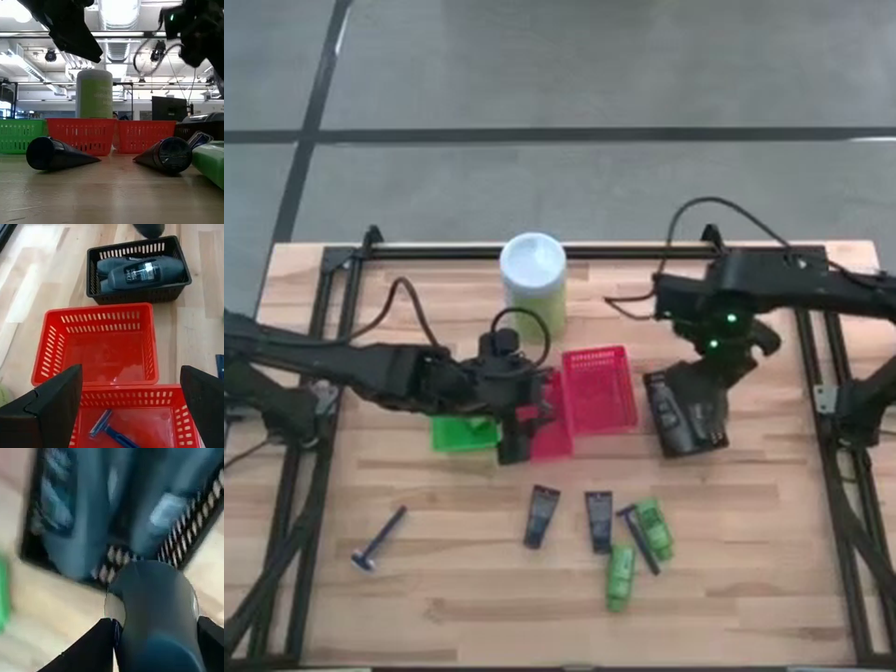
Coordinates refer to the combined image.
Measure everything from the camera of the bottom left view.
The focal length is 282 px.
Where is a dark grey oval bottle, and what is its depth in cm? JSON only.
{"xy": [155, 630], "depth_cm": 8.3}
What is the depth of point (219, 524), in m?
0.222
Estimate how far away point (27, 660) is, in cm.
37.4
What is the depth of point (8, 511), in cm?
24.2
